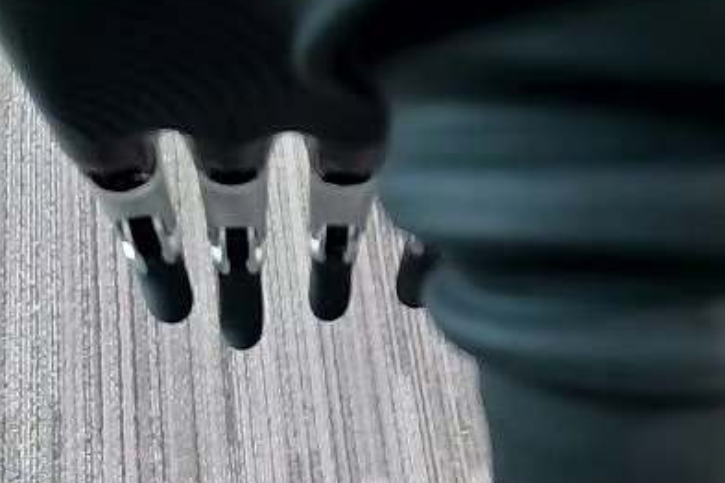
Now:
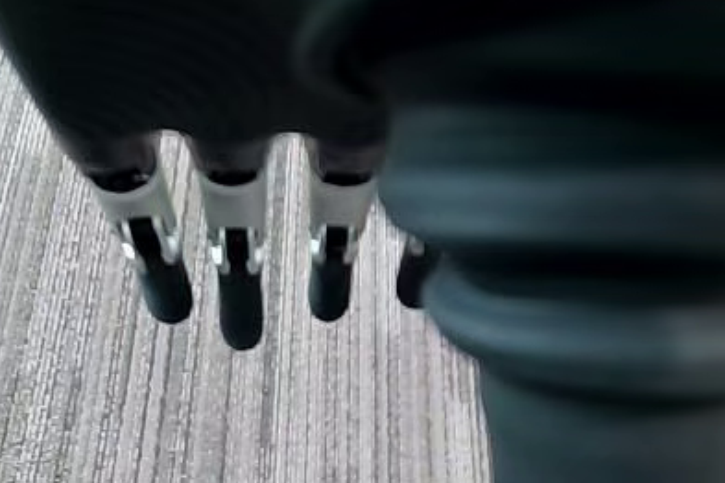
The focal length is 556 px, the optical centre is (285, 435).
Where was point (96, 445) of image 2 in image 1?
[84, 468]
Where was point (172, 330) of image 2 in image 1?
[134, 353]
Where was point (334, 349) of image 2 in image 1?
[283, 345]
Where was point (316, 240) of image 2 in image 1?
on the gripper
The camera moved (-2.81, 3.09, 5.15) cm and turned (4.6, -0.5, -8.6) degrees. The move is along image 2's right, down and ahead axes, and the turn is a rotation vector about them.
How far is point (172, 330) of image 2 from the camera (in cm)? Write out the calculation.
Same point in image 1: (134, 353)
Lens distortion: small
With the camera's turn undone = (134, 353) rotated by (-4.6, 0.5, 8.6) degrees = (151, 377)
Disparity in y = 377 - 330 = 47 px
Pixels from centre = 377 - 435 = -58 px
Depth = (focal length * move down - pixels from centre * move ahead) / disparity = (556 * 3.09 - (-58) * 5.15) / 47 = (1718.04 - (-298.7)) / 47 = 2016.74 / 47 = 42.9 cm
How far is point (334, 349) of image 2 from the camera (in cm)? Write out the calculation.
Same point in image 1: (283, 345)
Lens distortion: small
With the camera's turn undone = (283, 345) rotated by (-4.6, 0.5, 8.6) degrees = (298, 391)
Disparity in y = 391 - 349 = 42 px
Pixels from centre = 391 - 435 = -44 px
Depth = (focal length * move down - pixels from centre * move ahead) / disparity = (556 * 3.09 - (-44) * 5.15) / 42 = (1718.04 - (-226.6)) / 42 = 1944.64 / 42 = 46.3 cm
